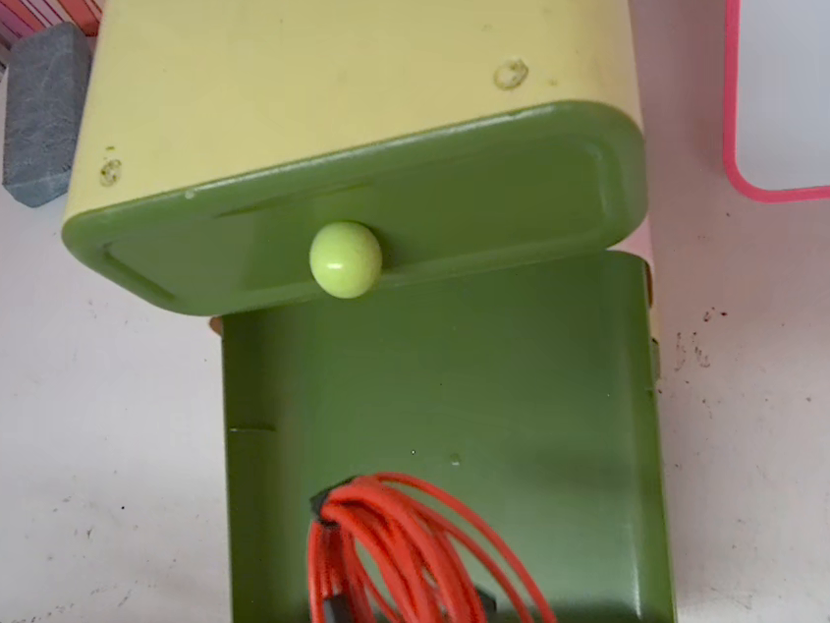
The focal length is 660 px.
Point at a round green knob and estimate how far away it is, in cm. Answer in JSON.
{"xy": [344, 252], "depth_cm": 21.7}
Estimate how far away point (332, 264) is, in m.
0.217
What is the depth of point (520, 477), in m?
0.317
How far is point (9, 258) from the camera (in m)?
0.589
